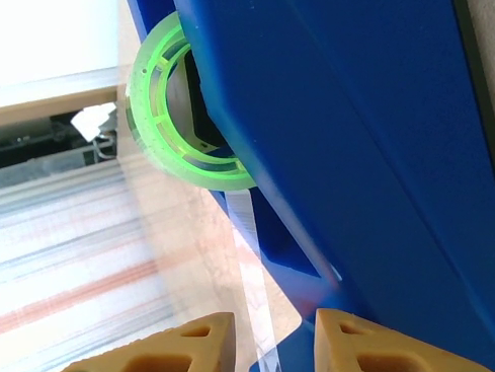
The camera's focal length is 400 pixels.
Question: Up or down relative to the camera picture to get the arm pointing at the green tape roll?
Answer: up

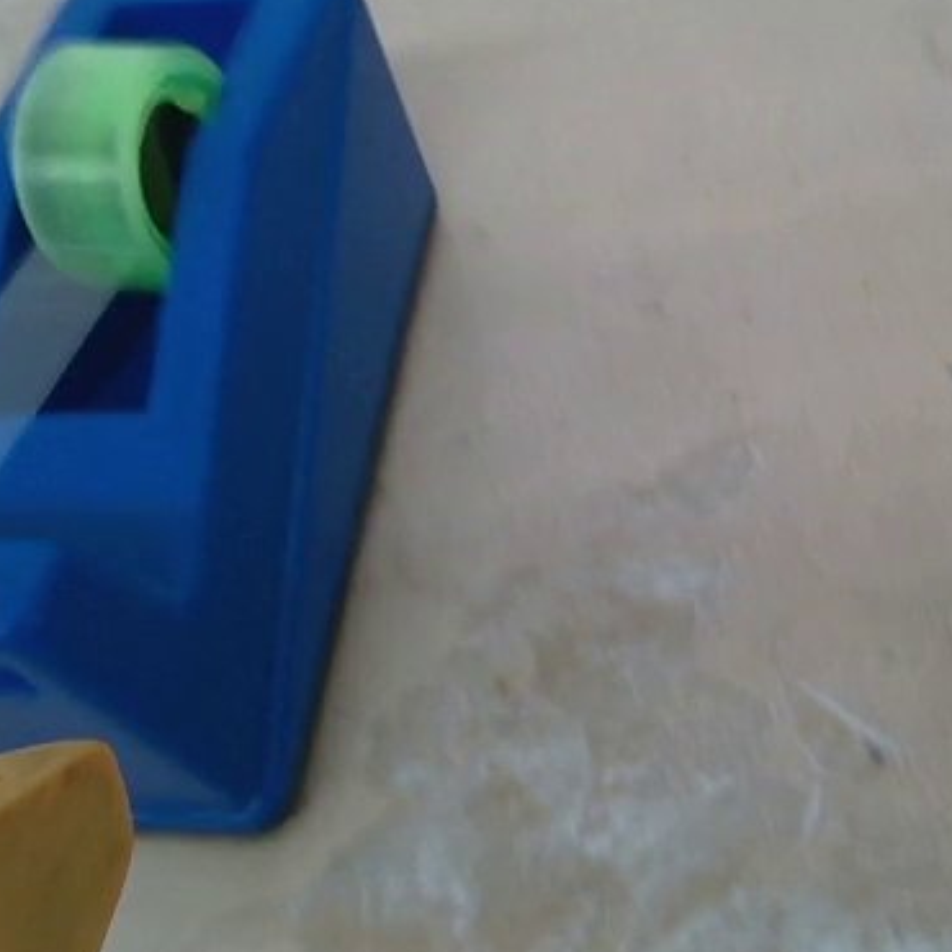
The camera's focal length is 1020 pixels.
Question: Up or down relative to the camera picture to get the arm pointing at the green tape roll?
Answer: up

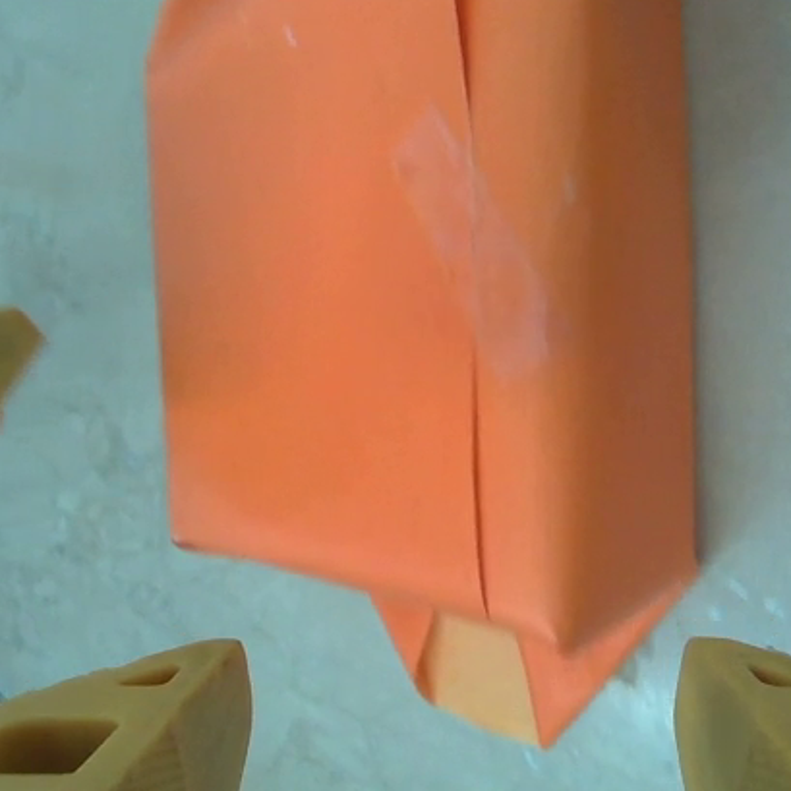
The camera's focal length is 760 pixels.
Question: Up or down relative to the camera picture to get the arm pointing at the orange parcel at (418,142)?
Answer: up

